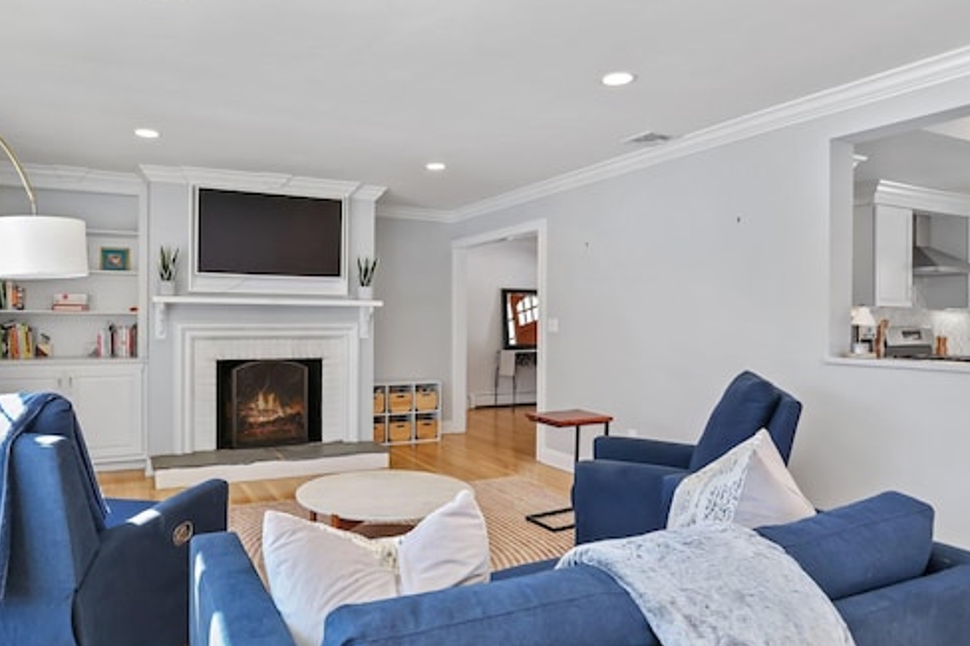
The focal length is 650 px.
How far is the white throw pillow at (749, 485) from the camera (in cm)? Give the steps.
Opposite edges: (668, 510), (816, 510)
Real size ~ 36.6 cm
Apparent size = 816 - 668 = 148 px
Distance from the camera = focal length * real size / apparent size = 650 * 36.6 / 148 = 160.7 cm
